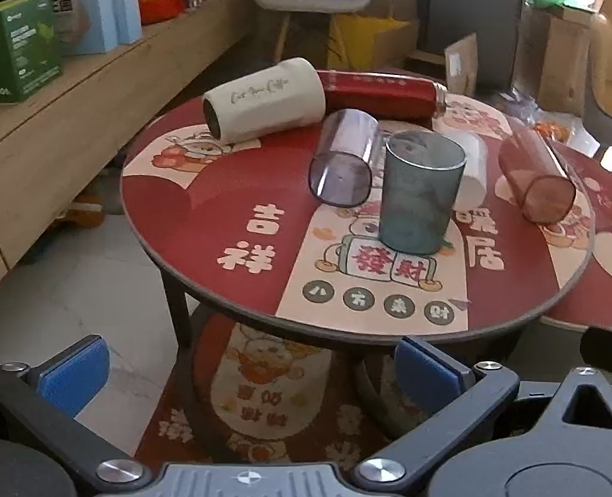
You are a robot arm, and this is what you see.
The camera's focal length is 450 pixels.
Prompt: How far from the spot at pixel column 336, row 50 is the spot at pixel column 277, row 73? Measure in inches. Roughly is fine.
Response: about 53 in

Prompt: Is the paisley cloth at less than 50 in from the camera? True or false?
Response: not in view

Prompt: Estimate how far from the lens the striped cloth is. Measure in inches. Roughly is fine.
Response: not in the image

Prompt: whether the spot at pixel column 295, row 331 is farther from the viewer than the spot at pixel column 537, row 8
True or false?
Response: false

